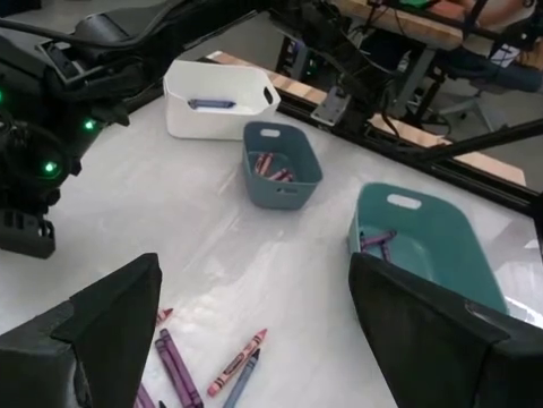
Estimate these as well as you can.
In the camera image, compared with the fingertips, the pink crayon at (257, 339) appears lower.
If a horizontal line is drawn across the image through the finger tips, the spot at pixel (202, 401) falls below it.
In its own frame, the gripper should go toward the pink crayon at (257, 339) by 2.7 cm right and 21.0 cm down.
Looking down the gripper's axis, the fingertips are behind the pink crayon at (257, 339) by 22.2 cm.
